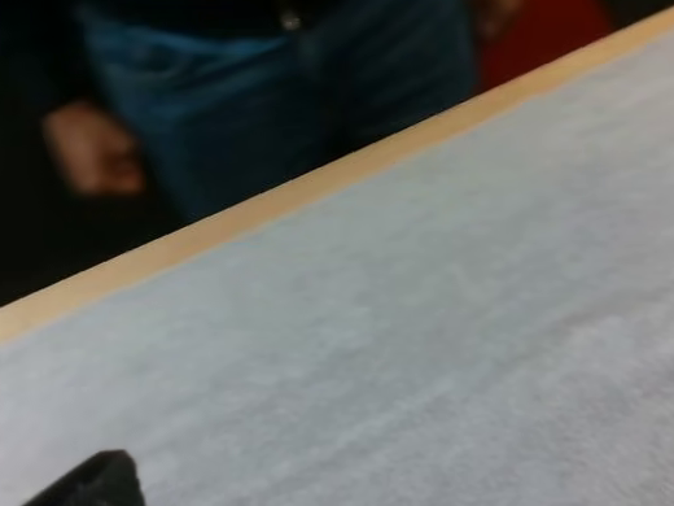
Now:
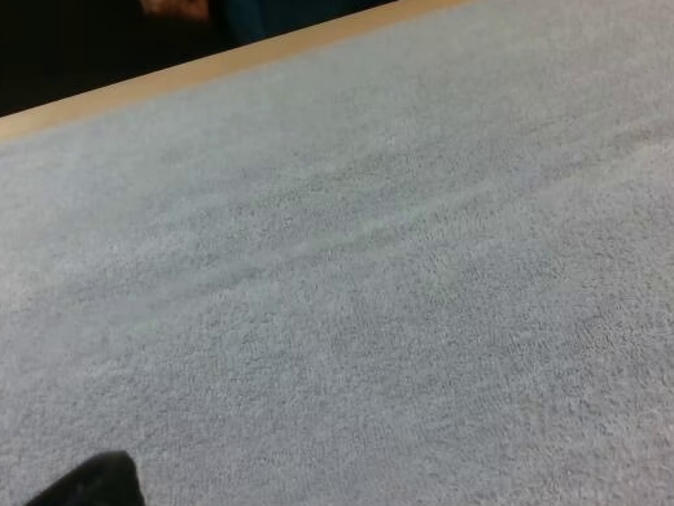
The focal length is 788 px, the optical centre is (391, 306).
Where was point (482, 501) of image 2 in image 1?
out of view
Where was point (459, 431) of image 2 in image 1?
out of view
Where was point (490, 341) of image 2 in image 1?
out of view
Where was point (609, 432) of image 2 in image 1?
out of view
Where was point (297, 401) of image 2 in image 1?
out of view
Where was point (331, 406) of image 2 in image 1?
out of view
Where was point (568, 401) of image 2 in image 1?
out of view
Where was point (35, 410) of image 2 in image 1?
out of view
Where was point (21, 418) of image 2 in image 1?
out of view
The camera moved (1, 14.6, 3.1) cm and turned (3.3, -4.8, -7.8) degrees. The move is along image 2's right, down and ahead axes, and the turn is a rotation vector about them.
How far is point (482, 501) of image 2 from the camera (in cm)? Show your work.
Match in image 1: out of view, so can't triangulate
Depth by eye ≈ 31.4 cm
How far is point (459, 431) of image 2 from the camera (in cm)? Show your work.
Match in image 1: out of view, so can't triangulate
Depth by eye ≈ 33.6 cm
